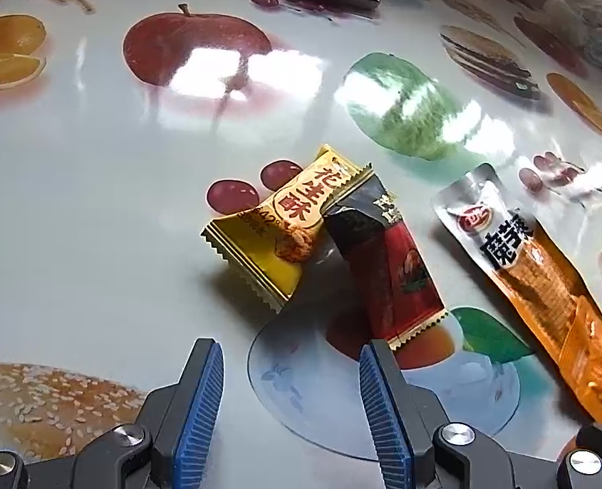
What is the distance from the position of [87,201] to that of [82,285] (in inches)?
1.38

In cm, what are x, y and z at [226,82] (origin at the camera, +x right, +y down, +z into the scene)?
(-3.7, -8.0, 20.6)

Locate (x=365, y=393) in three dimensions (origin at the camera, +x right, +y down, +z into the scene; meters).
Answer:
(0.018, 0.041, 0.115)

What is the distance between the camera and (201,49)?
216 mm

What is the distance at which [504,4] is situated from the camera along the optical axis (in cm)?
40.3

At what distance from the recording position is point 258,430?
0.422 feet

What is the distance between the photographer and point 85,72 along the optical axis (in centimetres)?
18.7

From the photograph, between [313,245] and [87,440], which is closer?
[87,440]

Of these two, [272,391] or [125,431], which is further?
[272,391]

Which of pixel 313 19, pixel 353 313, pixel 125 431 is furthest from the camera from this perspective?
pixel 313 19

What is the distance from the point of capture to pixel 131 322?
0.14 meters

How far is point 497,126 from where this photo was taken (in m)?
0.25

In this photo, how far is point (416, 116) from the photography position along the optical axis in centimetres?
23.1

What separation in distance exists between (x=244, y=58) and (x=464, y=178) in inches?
5.15

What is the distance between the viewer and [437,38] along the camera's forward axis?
11.61 inches

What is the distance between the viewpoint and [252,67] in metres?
0.22

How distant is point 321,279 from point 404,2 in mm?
276

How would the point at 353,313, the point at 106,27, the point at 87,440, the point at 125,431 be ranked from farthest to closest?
1. the point at 106,27
2. the point at 353,313
3. the point at 87,440
4. the point at 125,431

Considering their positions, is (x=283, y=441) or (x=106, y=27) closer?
(x=283, y=441)

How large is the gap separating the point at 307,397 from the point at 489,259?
0.10m

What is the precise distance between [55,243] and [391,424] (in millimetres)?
127

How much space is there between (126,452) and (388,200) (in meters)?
0.12

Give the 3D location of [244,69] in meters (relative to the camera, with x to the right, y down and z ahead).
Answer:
(-0.029, -0.091, 0.215)
